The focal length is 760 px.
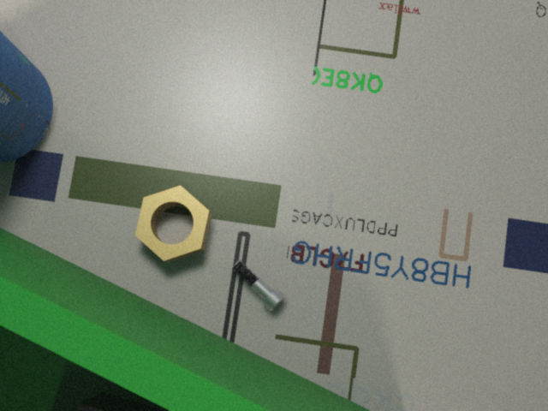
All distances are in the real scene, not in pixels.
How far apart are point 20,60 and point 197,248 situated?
14.0 centimetres

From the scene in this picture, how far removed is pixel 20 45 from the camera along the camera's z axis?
1.555 ft

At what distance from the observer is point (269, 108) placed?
18.42 inches

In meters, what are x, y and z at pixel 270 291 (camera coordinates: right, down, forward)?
(-0.002, 0.050, 0.443)

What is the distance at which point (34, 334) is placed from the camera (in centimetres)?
23.2

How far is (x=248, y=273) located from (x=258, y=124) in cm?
9.2

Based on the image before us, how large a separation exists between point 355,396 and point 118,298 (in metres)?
0.159

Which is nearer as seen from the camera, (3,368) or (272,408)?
(272,408)

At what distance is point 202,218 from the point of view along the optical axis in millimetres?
438

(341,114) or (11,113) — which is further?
(341,114)

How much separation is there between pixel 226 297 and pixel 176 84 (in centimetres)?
13.4

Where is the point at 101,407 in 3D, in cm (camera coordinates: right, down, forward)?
(-8.9, 10.4, 39.5)

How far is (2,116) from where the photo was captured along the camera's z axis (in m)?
0.398

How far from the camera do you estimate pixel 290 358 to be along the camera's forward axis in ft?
1.467

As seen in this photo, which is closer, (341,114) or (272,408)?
(272,408)

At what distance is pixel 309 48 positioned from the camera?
473mm

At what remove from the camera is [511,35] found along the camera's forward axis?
474 mm
